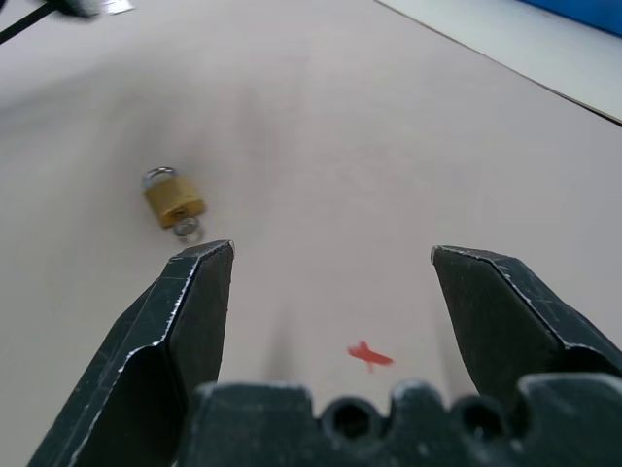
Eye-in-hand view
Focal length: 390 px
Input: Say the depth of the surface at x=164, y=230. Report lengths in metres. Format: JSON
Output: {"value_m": 0.190}
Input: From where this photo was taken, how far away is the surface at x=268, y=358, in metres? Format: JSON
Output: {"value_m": 0.144}
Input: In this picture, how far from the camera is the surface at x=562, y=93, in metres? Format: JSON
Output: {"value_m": 0.262}
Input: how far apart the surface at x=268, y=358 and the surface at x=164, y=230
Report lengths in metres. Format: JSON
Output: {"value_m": 0.087}
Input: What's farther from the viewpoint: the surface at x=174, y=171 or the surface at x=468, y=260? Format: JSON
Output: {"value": "surface at x=174, y=171"}
